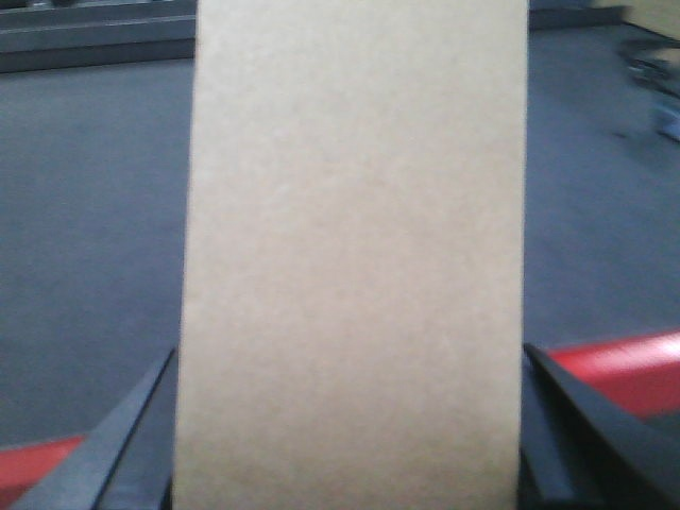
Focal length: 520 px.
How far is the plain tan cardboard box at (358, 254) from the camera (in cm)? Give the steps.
True span ~ 5.3 cm
Edges: (186, 251), (523, 258)
Span in pixels = sqrt((523 - 186)**2 + (258 - 251)**2) = 337 px
Depth = focal length * true span / span in pixels = 520 * 5.3 / 337 = 8.2 cm
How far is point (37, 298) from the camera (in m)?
0.560
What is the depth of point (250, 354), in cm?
8.1
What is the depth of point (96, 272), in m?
0.599
